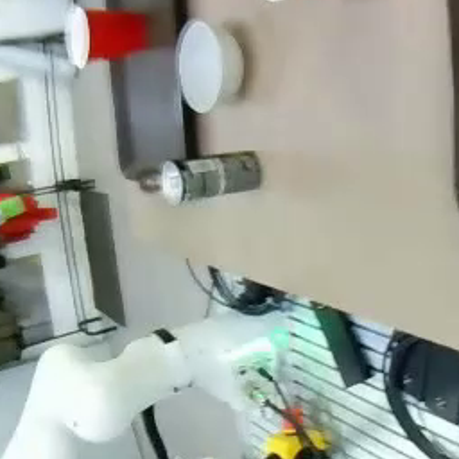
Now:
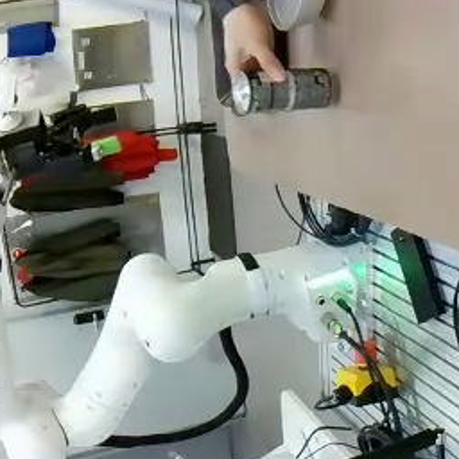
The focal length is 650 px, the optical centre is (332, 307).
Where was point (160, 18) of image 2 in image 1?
[34, 75]
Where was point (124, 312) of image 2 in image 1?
[47, 397]
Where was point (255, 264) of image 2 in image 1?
[172, 338]
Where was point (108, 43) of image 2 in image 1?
out of view
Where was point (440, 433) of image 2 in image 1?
out of view
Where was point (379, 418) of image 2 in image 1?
out of view
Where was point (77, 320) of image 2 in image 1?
out of view
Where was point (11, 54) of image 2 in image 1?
out of view
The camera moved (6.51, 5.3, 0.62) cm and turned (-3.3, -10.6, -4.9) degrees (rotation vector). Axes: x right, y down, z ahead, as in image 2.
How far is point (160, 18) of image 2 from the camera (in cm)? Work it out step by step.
Match in image 1: (34, 75)
Lens distortion: too large to triangulate
Estimated depth ~ 396.7 cm
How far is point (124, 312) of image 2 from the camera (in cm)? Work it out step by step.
Match in image 1: (47, 397)
Lens distortion: too large to triangulate
Estimated depth ~ 101.9 cm
